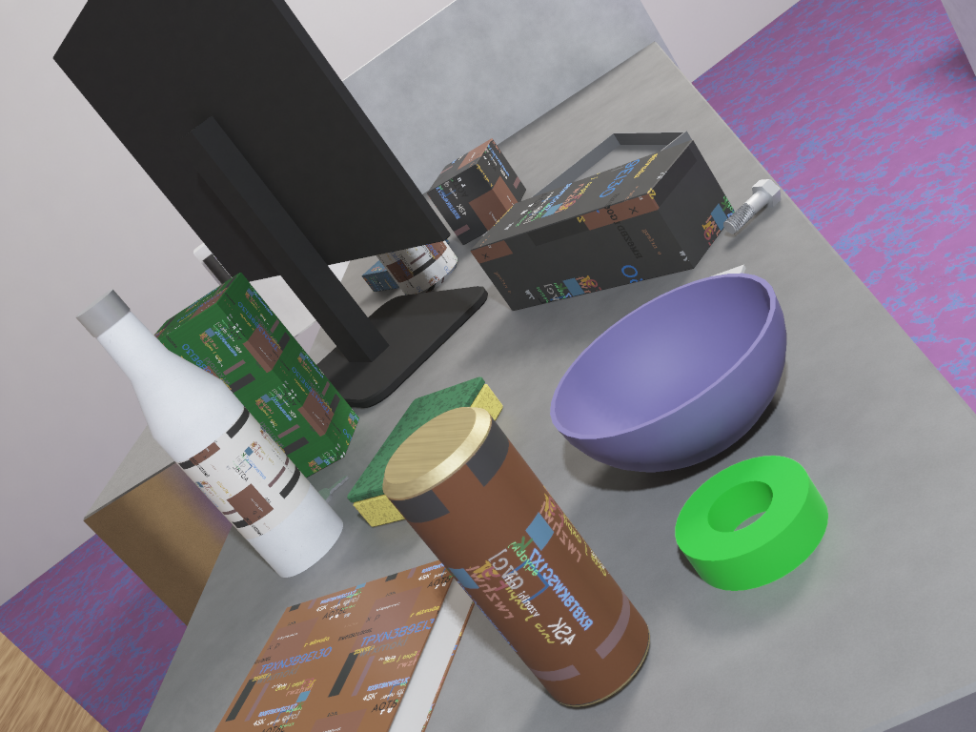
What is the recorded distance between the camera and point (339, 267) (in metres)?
2.492

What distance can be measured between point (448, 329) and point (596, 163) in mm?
303

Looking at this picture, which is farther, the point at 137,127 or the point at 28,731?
the point at 28,731

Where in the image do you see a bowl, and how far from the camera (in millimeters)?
[673, 372], 601 millimeters

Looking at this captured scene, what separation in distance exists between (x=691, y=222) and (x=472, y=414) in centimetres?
39.3

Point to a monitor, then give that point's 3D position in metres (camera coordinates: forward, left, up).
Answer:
(269,166), at (0.905, 0.195, 0.178)

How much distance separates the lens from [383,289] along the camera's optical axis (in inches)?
48.64

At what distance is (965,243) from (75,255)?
10.542ft

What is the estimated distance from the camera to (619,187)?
0.770 m

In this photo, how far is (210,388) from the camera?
0.686 metres

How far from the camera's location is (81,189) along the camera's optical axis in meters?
3.924

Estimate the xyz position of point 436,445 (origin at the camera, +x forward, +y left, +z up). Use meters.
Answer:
(0.404, 0.021, -0.032)

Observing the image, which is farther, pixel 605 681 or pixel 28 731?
pixel 28 731

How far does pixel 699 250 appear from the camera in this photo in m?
0.748

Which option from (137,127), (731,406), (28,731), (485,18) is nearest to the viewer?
(731,406)

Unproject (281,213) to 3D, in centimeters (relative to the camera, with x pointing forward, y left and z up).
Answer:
(94.5, 19.2, 14.2)

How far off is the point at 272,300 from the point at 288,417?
5.506 feet

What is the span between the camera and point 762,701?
1.258ft

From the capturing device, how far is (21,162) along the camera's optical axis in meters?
3.849
